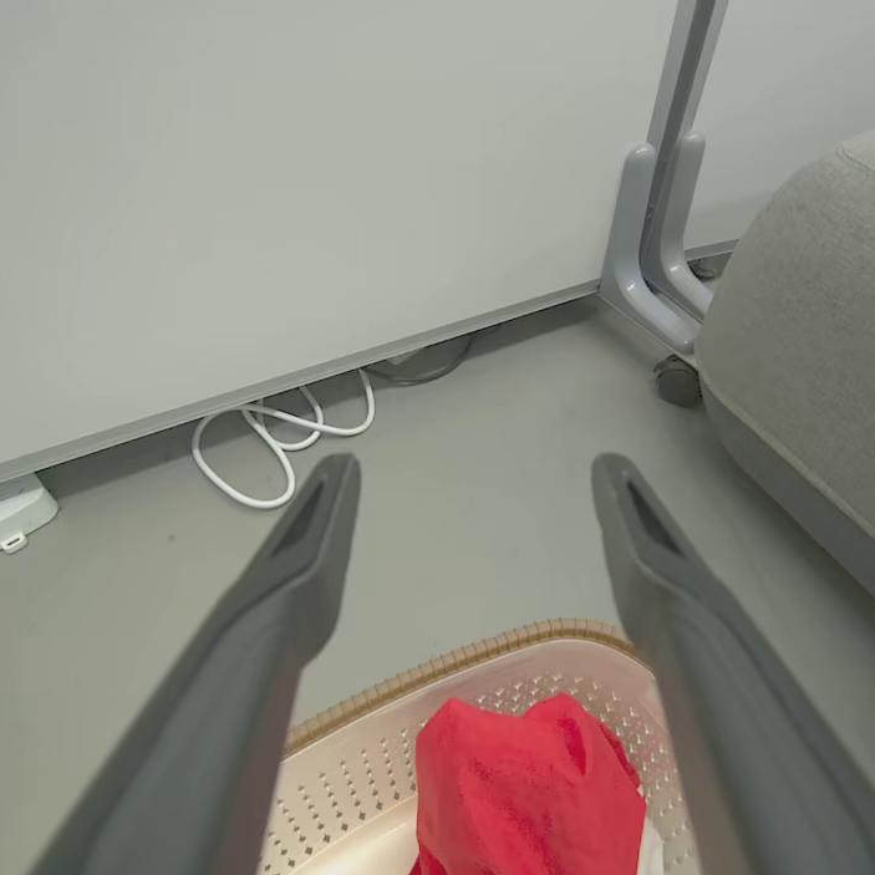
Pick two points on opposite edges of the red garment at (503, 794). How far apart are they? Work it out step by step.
Physical size ≈ 12.3 cm
Edges: (417, 794), (645, 794)
Apparent size = 645 - 417 = 228 px
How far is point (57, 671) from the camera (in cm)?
48.0
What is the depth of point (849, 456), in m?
0.455
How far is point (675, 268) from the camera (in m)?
0.800
